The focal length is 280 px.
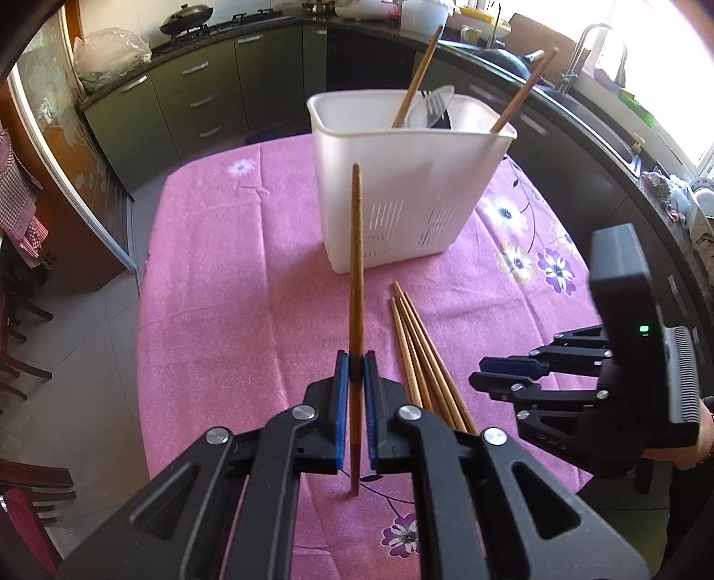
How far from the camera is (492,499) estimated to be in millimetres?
46

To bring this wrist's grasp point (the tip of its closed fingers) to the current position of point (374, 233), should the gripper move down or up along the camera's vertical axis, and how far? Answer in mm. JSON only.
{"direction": "up", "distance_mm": 83}

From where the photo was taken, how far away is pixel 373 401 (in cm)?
8.8

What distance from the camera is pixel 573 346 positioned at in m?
0.16

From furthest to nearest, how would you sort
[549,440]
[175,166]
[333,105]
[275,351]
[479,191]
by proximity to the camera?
[175,166] > [275,351] > [479,191] > [333,105] > [549,440]

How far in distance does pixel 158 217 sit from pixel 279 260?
203 millimetres

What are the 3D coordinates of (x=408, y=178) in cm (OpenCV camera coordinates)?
(3.6, -7.6, 16.9)

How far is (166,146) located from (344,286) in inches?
63.97

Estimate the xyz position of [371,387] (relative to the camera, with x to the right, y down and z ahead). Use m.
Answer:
(0.006, 0.035, 0.096)

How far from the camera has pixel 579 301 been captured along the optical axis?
0.27 meters

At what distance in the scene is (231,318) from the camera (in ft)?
0.79

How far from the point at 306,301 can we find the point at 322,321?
0.03 meters

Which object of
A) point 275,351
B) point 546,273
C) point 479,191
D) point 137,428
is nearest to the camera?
point 479,191

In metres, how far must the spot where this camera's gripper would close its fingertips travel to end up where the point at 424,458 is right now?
0.07

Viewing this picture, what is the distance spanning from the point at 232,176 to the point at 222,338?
0.23 m

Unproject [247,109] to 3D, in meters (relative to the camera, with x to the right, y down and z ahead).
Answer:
(-0.644, -1.105, 1.299)

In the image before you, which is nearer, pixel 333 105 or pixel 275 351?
pixel 333 105

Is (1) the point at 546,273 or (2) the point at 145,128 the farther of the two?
(2) the point at 145,128

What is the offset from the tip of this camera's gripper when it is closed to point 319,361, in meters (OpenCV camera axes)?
(-0.029, 0.024, 0.099)

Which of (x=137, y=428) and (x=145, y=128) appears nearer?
(x=137, y=428)

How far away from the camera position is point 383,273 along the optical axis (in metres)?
0.27

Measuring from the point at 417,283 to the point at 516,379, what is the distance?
13.8 cm

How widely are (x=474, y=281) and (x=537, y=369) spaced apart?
0.437 feet

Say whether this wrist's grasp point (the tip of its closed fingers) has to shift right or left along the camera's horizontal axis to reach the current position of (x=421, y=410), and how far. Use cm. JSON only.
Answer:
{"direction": "right", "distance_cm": 2.1}

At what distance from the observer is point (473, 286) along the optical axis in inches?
10.70

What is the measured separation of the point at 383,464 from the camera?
67 millimetres

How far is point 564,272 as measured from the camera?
0.959ft
